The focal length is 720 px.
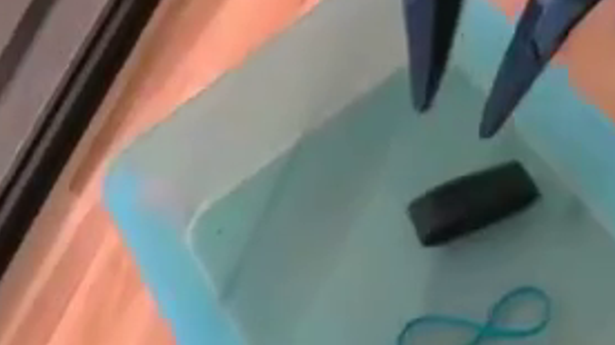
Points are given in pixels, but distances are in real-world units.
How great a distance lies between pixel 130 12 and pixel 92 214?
0.125 metres

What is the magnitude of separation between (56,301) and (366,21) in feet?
0.735

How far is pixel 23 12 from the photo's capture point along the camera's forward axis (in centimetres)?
178.0

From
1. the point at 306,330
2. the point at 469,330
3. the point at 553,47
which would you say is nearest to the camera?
the point at 553,47

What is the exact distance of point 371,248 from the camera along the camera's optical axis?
34.8 centimetres

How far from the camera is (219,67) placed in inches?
16.64

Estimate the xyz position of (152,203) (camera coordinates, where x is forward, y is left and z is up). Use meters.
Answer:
(0.364, 0.078, -0.016)

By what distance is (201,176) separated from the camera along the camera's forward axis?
377mm

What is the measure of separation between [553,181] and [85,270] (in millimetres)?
249

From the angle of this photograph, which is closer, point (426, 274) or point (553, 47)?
point (553, 47)

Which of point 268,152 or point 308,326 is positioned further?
point 268,152

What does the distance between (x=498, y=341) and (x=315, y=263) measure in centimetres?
9.5

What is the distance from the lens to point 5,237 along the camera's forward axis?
41.1cm

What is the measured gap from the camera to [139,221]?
33.9 cm

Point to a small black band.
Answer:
(475, 203)

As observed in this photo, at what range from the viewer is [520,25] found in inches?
9.19

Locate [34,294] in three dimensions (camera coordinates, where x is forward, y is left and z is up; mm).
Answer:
(401, 155, -70)

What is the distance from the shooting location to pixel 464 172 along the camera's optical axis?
0.349 metres
